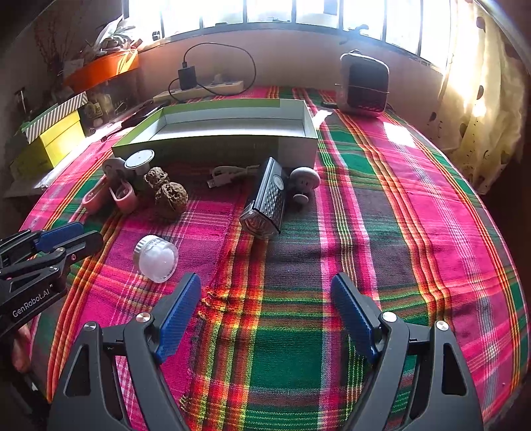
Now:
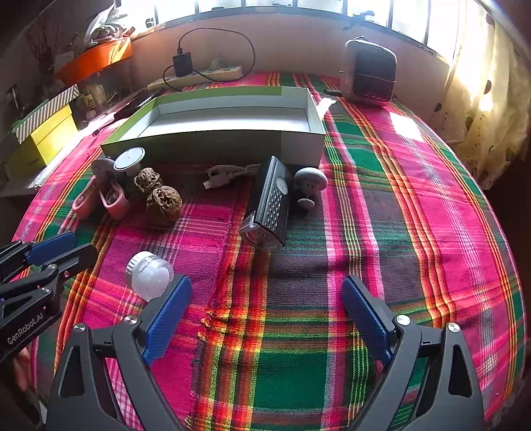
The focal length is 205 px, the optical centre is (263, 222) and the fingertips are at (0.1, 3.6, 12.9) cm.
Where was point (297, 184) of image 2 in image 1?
[292, 183]
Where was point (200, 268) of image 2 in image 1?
[203, 254]
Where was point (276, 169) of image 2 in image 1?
[273, 168]
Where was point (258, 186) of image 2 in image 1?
[257, 183]
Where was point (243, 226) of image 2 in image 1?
[243, 213]
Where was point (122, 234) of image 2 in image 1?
[130, 226]
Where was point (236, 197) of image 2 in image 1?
[237, 195]
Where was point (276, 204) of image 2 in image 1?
[272, 196]
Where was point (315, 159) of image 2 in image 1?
[310, 161]
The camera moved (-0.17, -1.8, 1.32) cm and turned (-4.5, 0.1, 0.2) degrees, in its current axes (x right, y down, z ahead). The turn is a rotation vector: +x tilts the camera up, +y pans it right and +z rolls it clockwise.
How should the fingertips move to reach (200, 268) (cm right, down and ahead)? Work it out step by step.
In image 1: (203, 254)
Lens distortion: small
Without the rotation = (203, 254) rotated by (4.5, -0.1, -0.2) degrees = (203, 238)
Shift in y = 238 − 268 = -30 px
Pixels from centre = 238 − 222 = 16 px
Depth = (focal length × move down − pixels from centre × move ahead) / shift = (205 × (-1.8) − 16 × 1.32) / (-30) = (-369 − 21.12) / (-30) = -390.12 / (-30) = 13.0 cm
Right of the camera ≈ -4.2 cm
Down from the camera ≈ 3.1 cm
From the fingertips = (right, down, depth) − fingertips = (-4.2, 3.1, 13.0) − (0.1, 3.6, 12.9) = (-4.3, -0.5, 0.1) cm
Between the fingers? maybe
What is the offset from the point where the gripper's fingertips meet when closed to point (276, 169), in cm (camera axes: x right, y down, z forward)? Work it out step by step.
In image 1: (273, 168)
Lens distortion: small
Without the rotation = (273, 168) rotated by (4.5, -0.1, -0.2) degrees = (273, 150)
Shift in y = 150 − 169 = -19 px
Pixels from centre = 150 − 222 = -72 px
Depth = (focal length × move down − pixels from centre × move ahead) / shift = (205 × (-1.8) − (-72) × 1.32) / (-19) = (-369 − (-95.04)) / (-19) = -273.96 / (-19) = 14.4 cm
Right of the camera = (x − centre x) × depth / focal length = (276 − 263) × 14.4 / 205 = 0.9 cm
Down from the camera = (y − centre y) × depth / focal length = (169 − 222) × 14.4 / 205 = -3.7 cm
From the fingertips = (right, down, depth) − fingertips = (0.9, -3.7, 14.4) − (0.1, 3.6, 12.9) = (0.8, -7.3, 1.5) cm
Between the fingers? no
